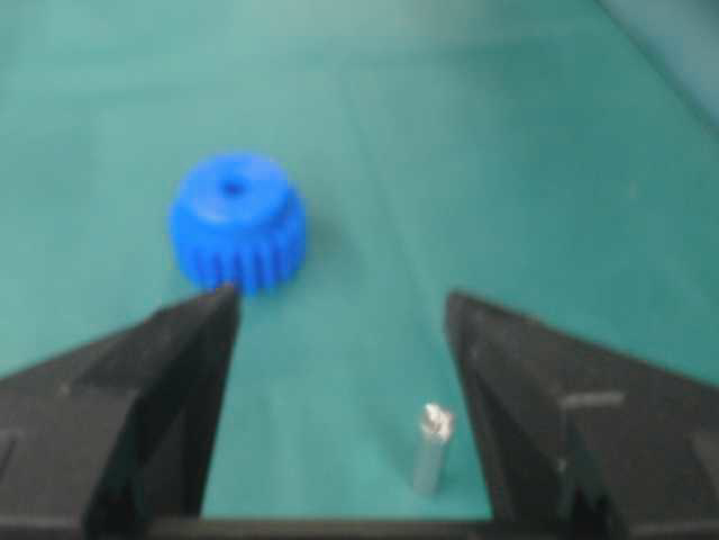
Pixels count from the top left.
Q: Does the shaft at x=433, y=449 lie farther from the camera than the gear at x=237, y=221?
A: No
Q: Find the depth of the surface at x=263, y=241. I need it in centimetres. Reply in plain English.
A: Approximately 33.9 centimeters.
Q: Along the camera's viewing axis, how much farther is the surface at x=380, y=324 than the surface at x=369, y=460? I need it in centimetres. Reply in plain English.
A: 4.7 centimeters more distance.
Q: So how far away from us is the surface at x=163, y=429 in this picture? I need it in centimetres. Reply in plain English.
A: Roughly 10.4 centimeters from the viewpoint.
Q: In this image, is the surface at x=487, y=397 over 23 centimeters away from the camera?
A: No
